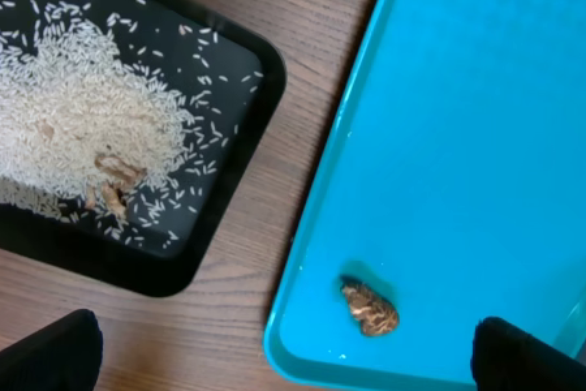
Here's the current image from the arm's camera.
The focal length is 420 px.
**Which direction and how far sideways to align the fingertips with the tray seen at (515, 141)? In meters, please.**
Right: 0.179 meters.

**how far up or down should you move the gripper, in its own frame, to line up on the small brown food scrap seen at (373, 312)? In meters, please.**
Down: 0.163 meters.

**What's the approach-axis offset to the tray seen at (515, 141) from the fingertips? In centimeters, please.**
24.4 centimeters.

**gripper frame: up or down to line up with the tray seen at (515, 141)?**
Down.

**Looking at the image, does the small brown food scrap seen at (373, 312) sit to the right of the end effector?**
Yes.

